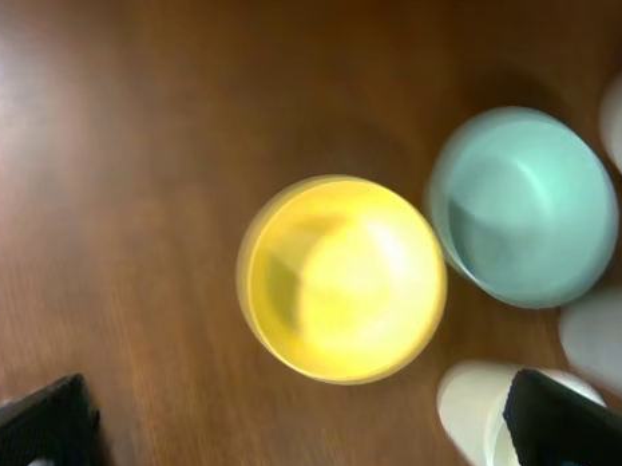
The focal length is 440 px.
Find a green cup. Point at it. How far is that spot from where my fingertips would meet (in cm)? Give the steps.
Where the fingertips would meet: pixel (301, 395), depth ≈ 9.5 cm
Green cup: pixel (522, 196), depth ≈ 32.6 cm
Forward = object depth − fingertip depth = 32.6 − 9.5 = 23.1 cm
Right of the fingertips ≈ 16.4 cm
Down from the fingertips ≈ -6.8 cm
Distance = √(forward² + right² + down²) = √(23.1² + 16.4² + (-6.8)²) = 29.1 cm
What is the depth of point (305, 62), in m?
0.313
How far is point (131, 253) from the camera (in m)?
0.289
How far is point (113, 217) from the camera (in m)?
0.289
